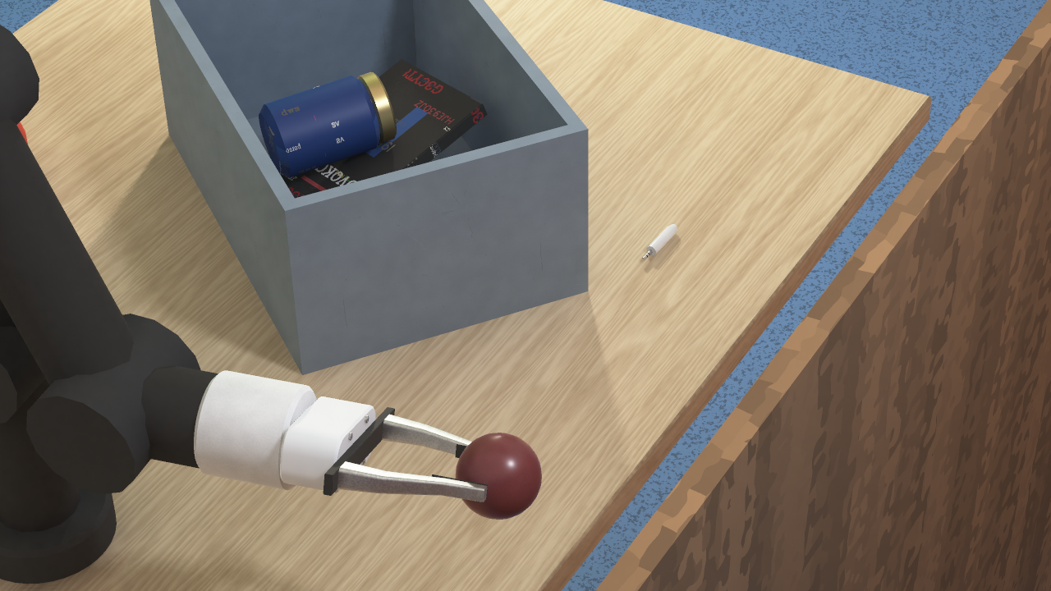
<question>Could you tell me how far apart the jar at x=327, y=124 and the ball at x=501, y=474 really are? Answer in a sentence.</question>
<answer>A string stretched from the jar at x=327, y=124 to the ball at x=501, y=474 would measure 0.55 m.</answer>
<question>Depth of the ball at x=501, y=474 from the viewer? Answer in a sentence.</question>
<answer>In camera coordinates, the ball at x=501, y=474 has a depth of 1.46 m.</answer>
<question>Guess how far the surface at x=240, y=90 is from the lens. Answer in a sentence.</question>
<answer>The surface at x=240, y=90 lies at roughly 2.14 m from the camera.</answer>
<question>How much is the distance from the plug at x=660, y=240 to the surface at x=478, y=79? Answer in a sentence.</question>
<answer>Between the plug at x=660, y=240 and the surface at x=478, y=79, the distance is 0.22 m.</answer>
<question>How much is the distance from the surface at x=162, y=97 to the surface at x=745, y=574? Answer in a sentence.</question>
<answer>Going straight from the surface at x=162, y=97 to the surface at x=745, y=574 covers 1.00 m.</answer>
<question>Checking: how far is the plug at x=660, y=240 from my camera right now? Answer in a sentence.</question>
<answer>The camera sees the plug at x=660, y=240 at a depth of 2.00 m.</answer>
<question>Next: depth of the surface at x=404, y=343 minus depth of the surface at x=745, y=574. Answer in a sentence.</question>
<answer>Depth-wise, the surface at x=404, y=343 exceeds the surface at x=745, y=574 by 0.50 m.</answer>
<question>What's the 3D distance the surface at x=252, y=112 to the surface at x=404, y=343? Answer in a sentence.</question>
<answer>The Euclidean distance from the surface at x=252, y=112 to the surface at x=404, y=343 measures 0.37 m.</answer>
